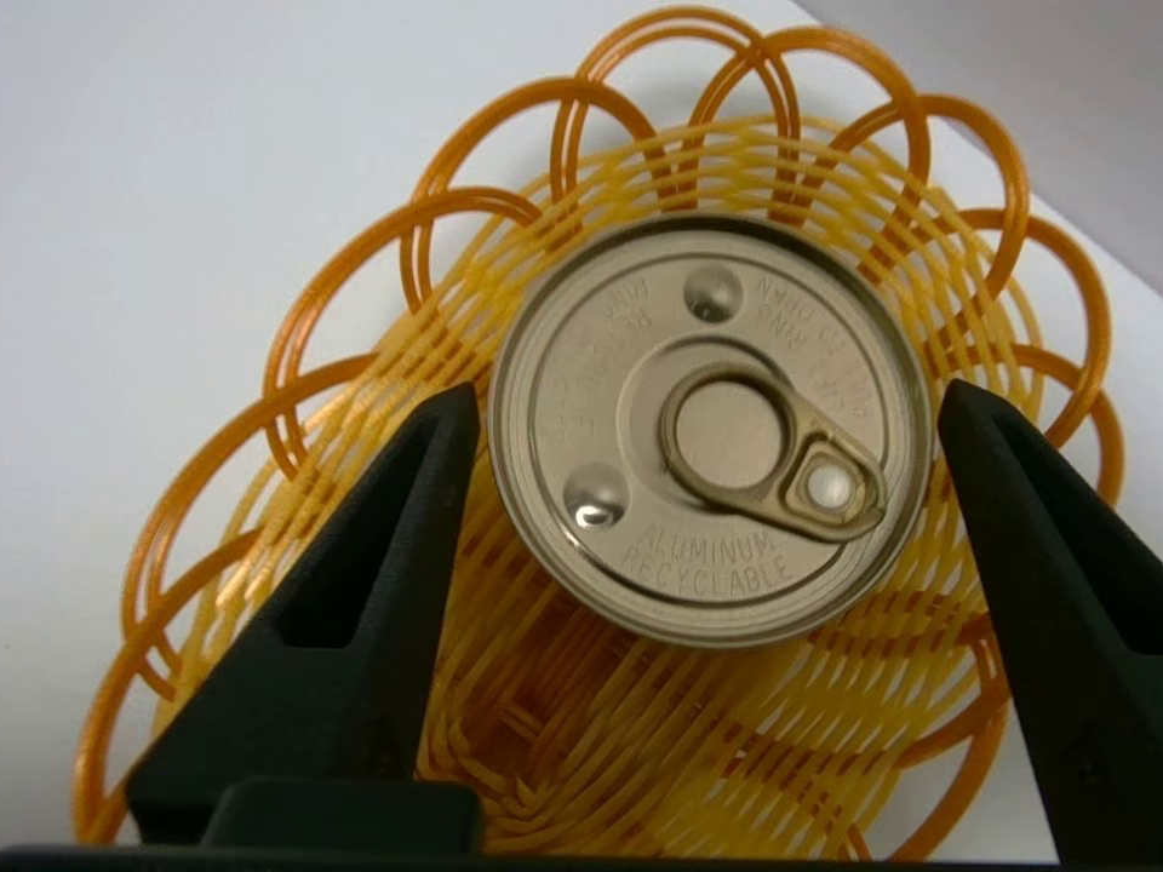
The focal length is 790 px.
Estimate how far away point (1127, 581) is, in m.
0.086
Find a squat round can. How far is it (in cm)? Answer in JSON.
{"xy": [694, 525], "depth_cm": 11.1}
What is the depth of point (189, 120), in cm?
18.8
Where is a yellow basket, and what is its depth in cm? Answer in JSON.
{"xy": [635, 746], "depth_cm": 14.2}
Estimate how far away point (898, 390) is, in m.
0.120
